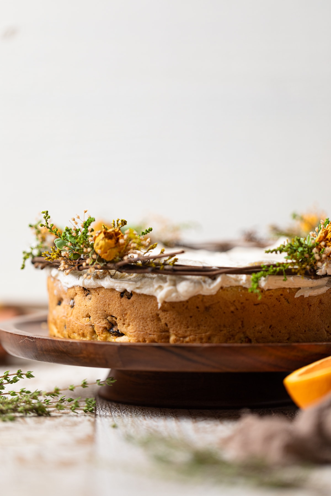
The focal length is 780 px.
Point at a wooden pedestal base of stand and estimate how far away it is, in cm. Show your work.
Position in the image: (197, 390)
Edges: (101, 388), (285, 391)
Span in the image = sqrt((285 - 101)**2 + (391 - 388)**2) = 184 px
Actual span ~ 14.6 cm
Distance from the camera = focal length * actual span / span in the image = 780 * 14.6 / 184 = 61.9 cm
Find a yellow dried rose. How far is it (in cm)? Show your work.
Position in the image: (109, 243)
Edges: (101, 256), (119, 228)
Span in the image = sqrt((119 - 101)**2 + (256 - 228)**2) = 33 px
Actual span ~ 2.5 cm
Distance from the camera = focal length * actual span / span in the image = 780 * 2.5 / 33 = 59.1 cm
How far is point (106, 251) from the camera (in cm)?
56.6
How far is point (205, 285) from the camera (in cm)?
57.5
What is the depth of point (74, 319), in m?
0.63
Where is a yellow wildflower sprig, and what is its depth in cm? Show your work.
Position in the image: (91, 244)
Edges: (24, 252), (172, 256)
Span in the image = sqrt((172 - 24)**2 + (256 - 252)**2) = 148 px
Actual span ~ 11.2 cm
Distance from the camera = focal length * actual span / span in the image = 780 * 11.2 / 148 = 59.0 cm
